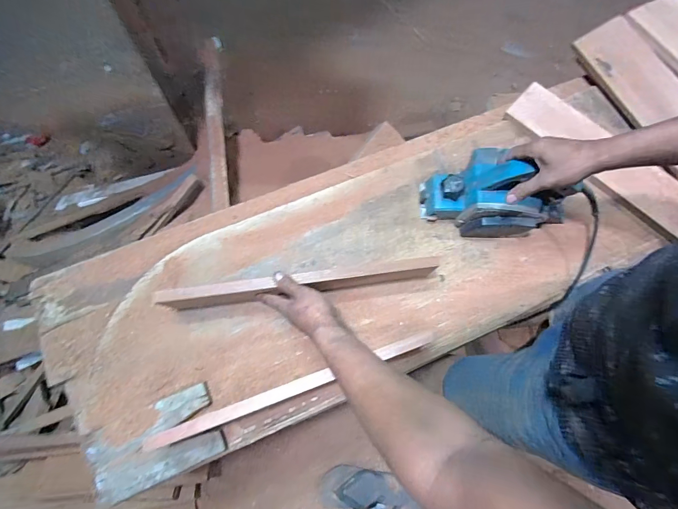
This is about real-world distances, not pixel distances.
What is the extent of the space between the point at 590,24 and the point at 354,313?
7.958 ft

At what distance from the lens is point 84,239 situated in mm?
1118

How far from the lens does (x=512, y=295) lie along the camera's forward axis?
67.0 cm

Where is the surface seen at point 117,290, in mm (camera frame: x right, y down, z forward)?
(-420, 69, 683)

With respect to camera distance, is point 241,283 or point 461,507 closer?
point 461,507

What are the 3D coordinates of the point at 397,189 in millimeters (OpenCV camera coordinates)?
(120, -133, 734)

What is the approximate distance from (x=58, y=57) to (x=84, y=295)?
1545 mm

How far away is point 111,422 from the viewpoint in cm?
59.7

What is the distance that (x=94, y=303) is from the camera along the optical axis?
26.67 inches

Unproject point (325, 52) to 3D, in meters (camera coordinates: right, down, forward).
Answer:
(-0.068, -0.996, 1.770)

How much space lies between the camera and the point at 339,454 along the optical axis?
1.158 metres

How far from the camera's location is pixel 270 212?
0.711 meters

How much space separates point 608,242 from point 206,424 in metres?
0.789

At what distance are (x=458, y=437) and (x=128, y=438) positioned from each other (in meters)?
0.532

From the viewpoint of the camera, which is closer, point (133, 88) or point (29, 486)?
point (29, 486)

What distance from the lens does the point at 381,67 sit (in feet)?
6.079

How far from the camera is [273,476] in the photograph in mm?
1098

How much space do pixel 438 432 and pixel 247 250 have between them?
1.563 feet

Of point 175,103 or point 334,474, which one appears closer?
point 175,103

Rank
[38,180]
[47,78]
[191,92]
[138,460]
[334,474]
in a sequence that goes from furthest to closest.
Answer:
[47,78] > [38,180] > [334,474] > [191,92] > [138,460]

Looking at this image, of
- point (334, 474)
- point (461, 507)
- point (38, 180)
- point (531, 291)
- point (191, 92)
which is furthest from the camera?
point (38, 180)

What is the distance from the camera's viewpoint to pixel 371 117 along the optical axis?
72.21 inches

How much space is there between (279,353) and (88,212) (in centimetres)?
103.3
